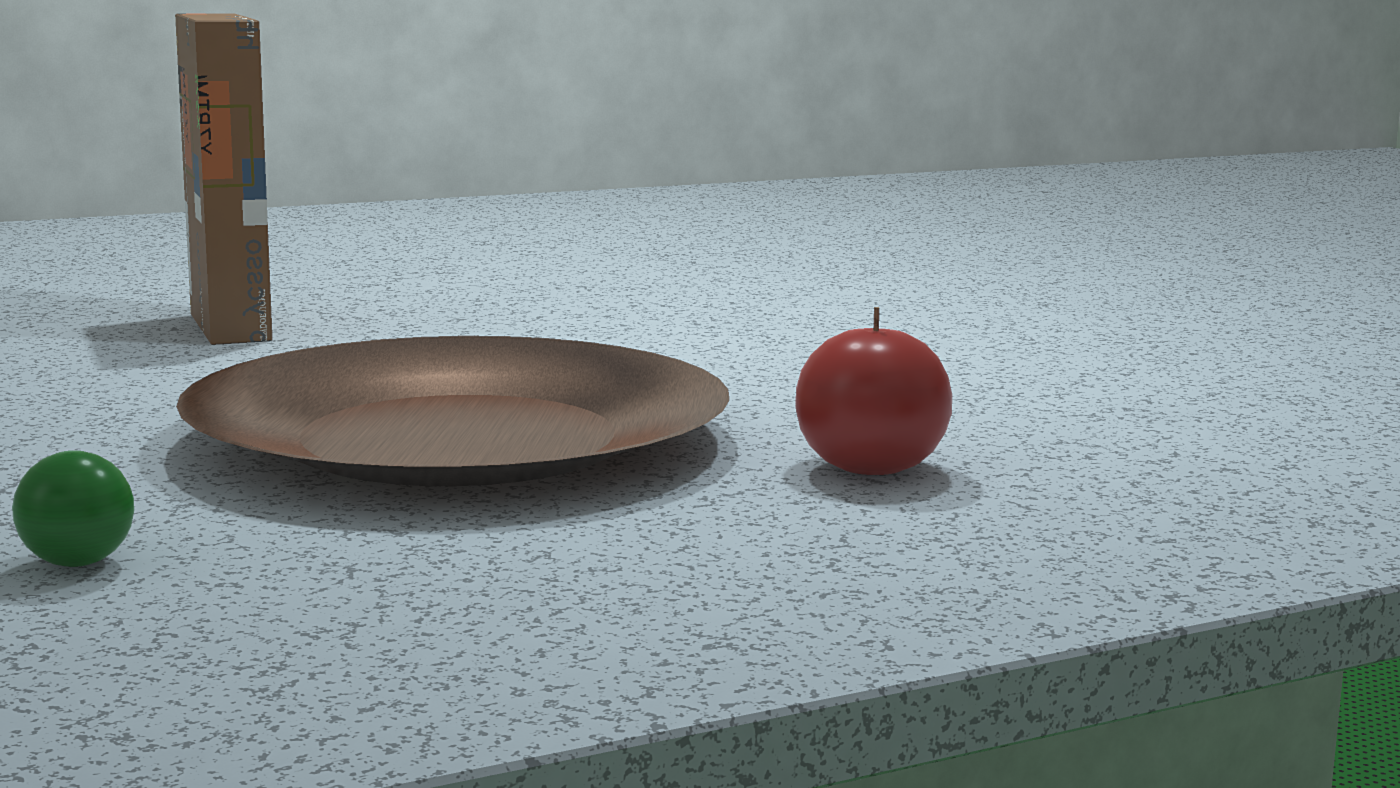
Please, the length of the box? Answer in a sentence.
I'd guess 184 millimetres.

The ball vs the box, which is nearer the lens? Answer in a sentence.
It looks like the ball is nearer.

Edge to edge, how wide is the ball? Tell me briefly.
42 millimetres wide.

